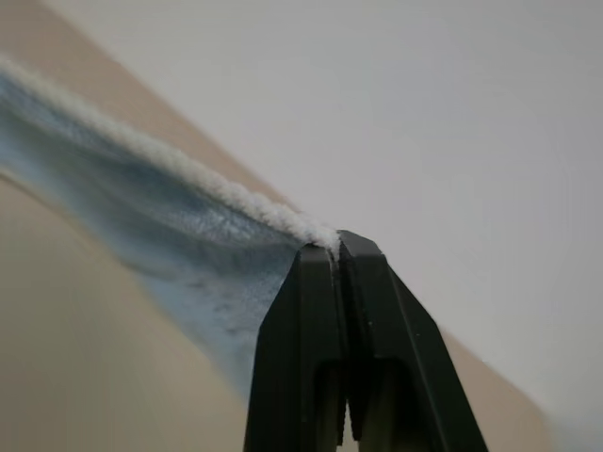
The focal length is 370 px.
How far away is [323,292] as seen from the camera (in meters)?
0.07

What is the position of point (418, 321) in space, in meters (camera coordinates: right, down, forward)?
(0.022, 0.018, 0.068)

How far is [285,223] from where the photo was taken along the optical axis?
9.2cm

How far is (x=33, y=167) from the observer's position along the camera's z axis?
18.4cm

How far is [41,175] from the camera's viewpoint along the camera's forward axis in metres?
0.19

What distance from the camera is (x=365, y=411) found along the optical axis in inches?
2.55

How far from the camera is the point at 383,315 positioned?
6.5 centimetres

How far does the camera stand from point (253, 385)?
2.36 inches

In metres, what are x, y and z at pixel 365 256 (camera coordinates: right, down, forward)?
(0.014, 0.007, 0.078)

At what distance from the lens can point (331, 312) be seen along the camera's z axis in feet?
0.21

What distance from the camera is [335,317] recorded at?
0.06 meters
